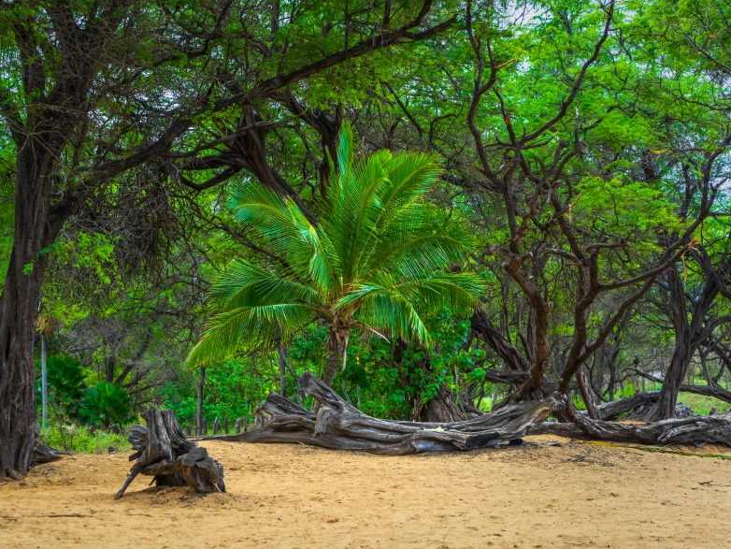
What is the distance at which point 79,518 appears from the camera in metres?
5.02

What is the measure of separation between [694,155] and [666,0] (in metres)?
2.76

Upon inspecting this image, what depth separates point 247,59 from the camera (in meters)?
7.83

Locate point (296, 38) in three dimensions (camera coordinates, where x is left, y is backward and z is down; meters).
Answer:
(0.80, -7.96, -2.73)

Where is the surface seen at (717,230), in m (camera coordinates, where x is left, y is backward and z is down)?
(-7.31, -14.40, -0.91)

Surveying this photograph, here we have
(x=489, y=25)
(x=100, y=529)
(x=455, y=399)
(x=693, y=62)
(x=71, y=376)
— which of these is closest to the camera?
(x=100, y=529)

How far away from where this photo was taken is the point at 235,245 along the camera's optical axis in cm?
1351

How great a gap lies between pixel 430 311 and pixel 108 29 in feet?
21.1

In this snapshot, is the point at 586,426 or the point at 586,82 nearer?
the point at 586,426

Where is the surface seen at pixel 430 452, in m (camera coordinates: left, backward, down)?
(-0.88, -9.36, 2.42)

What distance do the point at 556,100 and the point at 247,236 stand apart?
5777mm

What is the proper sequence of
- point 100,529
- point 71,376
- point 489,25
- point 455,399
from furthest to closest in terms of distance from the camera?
point 71,376
point 455,399
point 489,25
point 100,529

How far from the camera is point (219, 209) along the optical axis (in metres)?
14.7

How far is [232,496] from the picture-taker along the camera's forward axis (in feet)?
19.6

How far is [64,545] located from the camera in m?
4.25

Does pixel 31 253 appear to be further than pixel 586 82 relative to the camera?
No

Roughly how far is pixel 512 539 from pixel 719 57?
8.10 m

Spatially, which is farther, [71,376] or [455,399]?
[71,376]

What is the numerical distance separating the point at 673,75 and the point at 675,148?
2089 mm

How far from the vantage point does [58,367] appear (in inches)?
664

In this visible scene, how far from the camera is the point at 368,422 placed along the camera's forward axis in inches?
385

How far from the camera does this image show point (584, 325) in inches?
392

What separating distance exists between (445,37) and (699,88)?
498 centimetres
